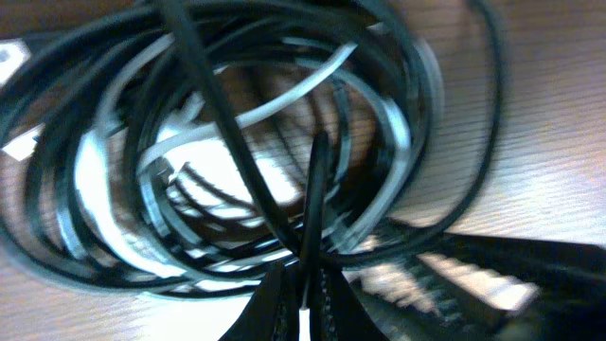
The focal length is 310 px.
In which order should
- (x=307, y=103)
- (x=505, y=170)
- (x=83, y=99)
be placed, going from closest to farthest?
(x=83, y=99)
(x=307, y=103)
(x=505, y=170)

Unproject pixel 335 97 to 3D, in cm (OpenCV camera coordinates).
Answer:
(1.1, -2.8, 11.6)

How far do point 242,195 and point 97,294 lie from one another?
0.077 meters

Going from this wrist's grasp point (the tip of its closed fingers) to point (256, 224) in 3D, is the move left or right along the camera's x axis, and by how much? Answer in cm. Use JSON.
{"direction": "left", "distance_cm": 2.0}

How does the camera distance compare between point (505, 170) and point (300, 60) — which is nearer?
point (300, 60)

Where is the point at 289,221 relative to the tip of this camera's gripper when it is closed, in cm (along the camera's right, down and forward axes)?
(-0.6, -1.2, 4.0)

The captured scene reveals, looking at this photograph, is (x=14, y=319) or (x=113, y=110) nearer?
(x=113, y=110)

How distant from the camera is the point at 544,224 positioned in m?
0.199

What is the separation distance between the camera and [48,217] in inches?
4.19

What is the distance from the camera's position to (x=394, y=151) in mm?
130

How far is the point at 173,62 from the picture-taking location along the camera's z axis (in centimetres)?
9.2

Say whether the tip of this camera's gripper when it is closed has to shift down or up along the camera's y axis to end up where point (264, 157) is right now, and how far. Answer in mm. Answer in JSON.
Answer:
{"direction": "up", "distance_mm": 39}

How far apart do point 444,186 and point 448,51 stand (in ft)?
0.220

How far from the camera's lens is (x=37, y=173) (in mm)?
98

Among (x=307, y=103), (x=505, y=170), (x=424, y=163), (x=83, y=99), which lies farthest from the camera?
(x=505, y=170)

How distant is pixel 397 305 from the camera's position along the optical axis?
10.3 cm

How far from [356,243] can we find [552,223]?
0.155 metres

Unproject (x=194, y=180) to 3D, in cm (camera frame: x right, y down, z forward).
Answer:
(-4.2, 0.4, 11.7)

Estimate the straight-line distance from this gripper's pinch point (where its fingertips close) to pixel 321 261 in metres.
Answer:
0.010

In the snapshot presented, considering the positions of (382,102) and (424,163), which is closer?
(382,102)

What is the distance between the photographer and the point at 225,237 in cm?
13.2

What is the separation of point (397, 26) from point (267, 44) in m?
0.047

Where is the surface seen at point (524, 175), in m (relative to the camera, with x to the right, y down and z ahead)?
(0.122, 0.003, 0.170)

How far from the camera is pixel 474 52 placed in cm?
12.5

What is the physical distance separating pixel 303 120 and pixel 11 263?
121 mm

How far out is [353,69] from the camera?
0.109 m

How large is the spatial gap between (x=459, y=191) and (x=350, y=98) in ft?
0.284
